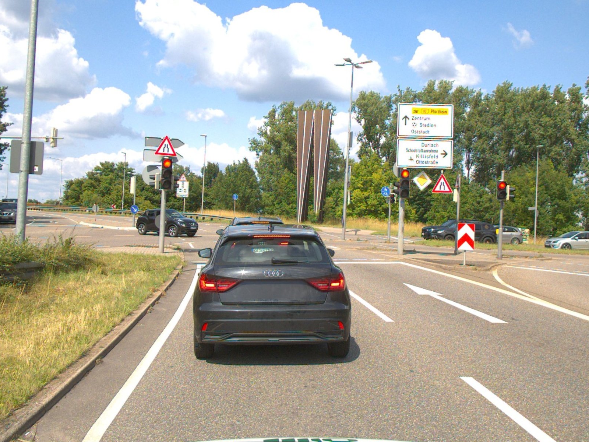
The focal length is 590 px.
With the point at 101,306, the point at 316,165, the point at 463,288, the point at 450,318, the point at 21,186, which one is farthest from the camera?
the point at 316,165

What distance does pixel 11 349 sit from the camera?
19.5 ft

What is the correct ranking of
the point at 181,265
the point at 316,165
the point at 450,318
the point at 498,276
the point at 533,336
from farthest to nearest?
the point at 316,165, the point at 181,265, the point at 498,276, the point at 450,318, the point at 533,336

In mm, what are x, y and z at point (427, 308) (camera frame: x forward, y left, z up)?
(10194, -2269, -1426)

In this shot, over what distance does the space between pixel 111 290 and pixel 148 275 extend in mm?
2624

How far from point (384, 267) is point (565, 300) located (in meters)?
6.47

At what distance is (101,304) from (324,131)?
57008 mm

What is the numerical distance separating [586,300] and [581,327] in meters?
3.36

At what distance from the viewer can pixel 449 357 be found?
21.7 ft

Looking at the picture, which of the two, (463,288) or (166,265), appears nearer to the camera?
(463,288)

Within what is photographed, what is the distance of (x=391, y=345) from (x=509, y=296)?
5.76 m

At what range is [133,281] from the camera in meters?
12.1

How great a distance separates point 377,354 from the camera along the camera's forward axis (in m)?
6.74

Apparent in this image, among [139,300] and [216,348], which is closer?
[216,348]

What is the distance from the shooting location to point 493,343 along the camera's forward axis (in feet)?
24.7

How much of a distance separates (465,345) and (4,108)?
57409 millimetres

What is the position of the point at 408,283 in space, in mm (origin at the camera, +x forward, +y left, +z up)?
(13665, -2597, -1356)

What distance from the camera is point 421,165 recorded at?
24.0m

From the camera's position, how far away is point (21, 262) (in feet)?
32.3

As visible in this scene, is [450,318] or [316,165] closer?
[450,318]

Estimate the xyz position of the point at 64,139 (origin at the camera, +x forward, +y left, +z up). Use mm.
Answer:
(38365, 15016, 5068)

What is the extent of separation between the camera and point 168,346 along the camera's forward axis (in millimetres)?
7077

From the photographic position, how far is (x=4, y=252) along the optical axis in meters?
9.21
